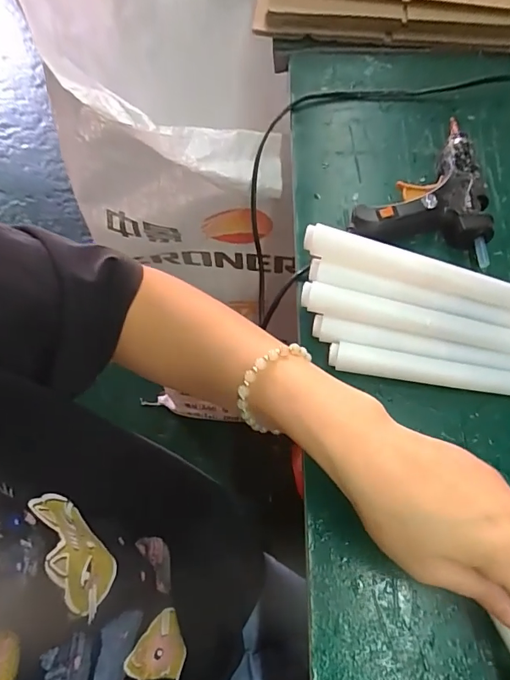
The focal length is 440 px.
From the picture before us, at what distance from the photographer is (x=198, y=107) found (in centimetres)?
67.9

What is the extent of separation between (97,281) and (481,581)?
25.2 centimetres

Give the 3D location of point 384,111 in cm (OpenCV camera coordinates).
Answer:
(12.1, -19.8, 42.1)

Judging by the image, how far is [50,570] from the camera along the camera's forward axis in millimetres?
221

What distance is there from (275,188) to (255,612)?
0.43 m

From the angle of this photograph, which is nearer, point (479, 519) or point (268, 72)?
point (479, 519)

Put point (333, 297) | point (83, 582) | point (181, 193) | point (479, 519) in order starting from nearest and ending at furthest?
point (479, 519)
point (83, 582)
point (333, 297)
point (181, 193)

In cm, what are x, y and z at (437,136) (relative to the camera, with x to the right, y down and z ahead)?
(16.0, -16.9, 39.1)

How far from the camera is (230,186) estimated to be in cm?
46.2

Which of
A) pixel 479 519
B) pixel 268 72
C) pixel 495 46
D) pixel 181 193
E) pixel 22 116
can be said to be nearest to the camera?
pixel 479 519

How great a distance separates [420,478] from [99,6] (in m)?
0.61

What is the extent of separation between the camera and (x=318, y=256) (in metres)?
0.30

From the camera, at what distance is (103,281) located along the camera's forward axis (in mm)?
268

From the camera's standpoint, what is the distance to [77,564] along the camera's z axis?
0.24 m

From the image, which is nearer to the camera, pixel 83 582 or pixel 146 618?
pixel 83 582

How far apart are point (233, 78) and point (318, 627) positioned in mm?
626

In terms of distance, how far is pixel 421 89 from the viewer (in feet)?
1.36

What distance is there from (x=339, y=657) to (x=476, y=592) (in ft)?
0.30

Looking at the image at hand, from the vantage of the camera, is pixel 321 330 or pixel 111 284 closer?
pixel 111 284

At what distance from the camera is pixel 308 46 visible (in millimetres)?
470

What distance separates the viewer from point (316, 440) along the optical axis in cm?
20.0

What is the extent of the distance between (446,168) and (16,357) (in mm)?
321

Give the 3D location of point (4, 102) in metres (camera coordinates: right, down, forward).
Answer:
(-0.852, -0.799, 1.890)
